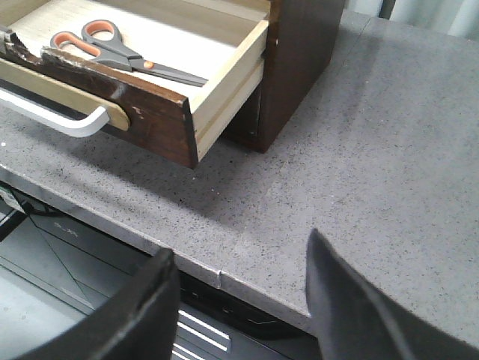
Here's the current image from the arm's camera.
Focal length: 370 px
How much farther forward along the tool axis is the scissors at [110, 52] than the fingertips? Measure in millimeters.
I'd say 316 millimeters.

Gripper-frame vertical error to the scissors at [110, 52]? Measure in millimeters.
Go 50 millimeters up.

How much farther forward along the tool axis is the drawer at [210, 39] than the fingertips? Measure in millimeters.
I'd say 355 millimeters.

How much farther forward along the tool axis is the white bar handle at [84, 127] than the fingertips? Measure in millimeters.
I'd say 197 millimeters.

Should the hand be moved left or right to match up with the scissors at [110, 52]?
Going by the photo, left.

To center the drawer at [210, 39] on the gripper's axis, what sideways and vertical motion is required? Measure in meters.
Shift 0.036 meters to the left and 0.063 meters up.

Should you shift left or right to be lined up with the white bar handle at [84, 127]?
left

